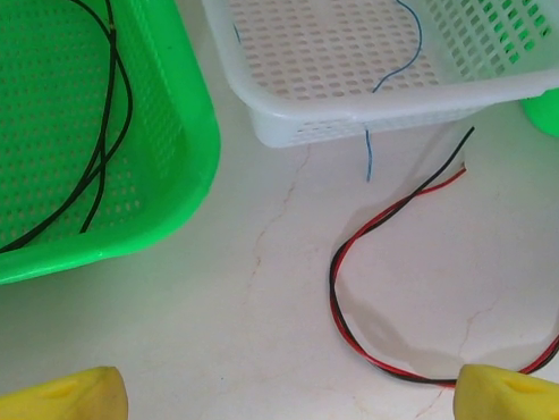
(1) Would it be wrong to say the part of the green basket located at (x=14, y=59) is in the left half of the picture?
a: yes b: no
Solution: b
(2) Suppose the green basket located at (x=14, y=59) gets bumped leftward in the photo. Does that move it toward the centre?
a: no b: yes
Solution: a
